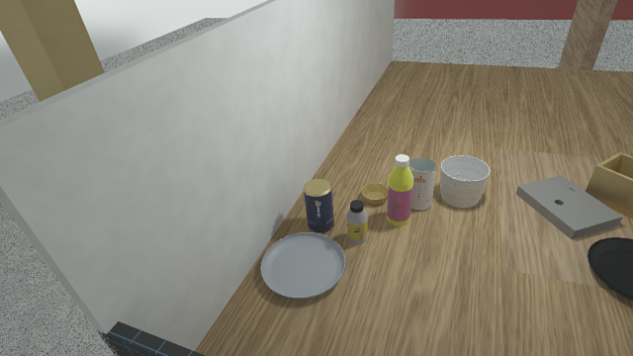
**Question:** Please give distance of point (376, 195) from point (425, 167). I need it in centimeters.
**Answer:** 17.1 cm

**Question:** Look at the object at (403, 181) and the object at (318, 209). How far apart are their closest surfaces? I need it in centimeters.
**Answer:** 13.2 cm

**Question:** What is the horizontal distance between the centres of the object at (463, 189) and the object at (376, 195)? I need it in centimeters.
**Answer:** 22.0 cm

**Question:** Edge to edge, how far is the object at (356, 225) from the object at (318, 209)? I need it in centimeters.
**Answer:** 4.4 cm

